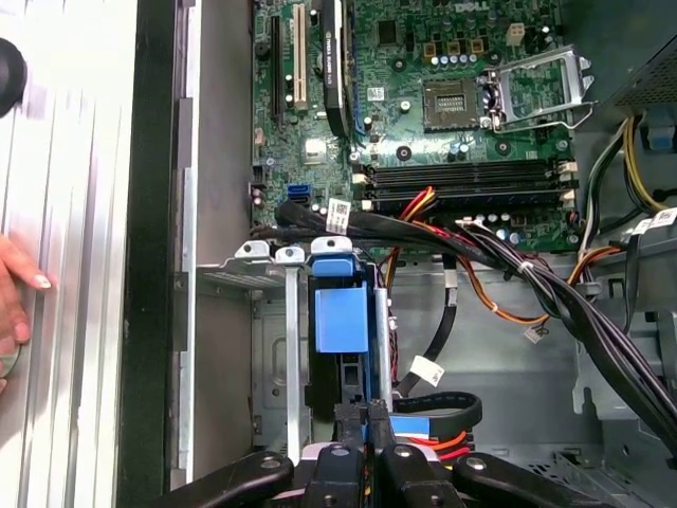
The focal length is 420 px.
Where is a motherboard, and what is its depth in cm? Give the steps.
Position in the image: (374, 95)
Opposite edges: (254, 125), (560, 125)
Apparent size = 560 - 254 = 306 px
Actual size ~ 23.3 cm
Distance = focal length * actual size / apparent size = 420 * 23.3 / 306 = 32.0 cm
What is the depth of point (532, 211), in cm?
30.8
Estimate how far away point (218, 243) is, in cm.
25.0
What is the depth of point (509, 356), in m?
0.31
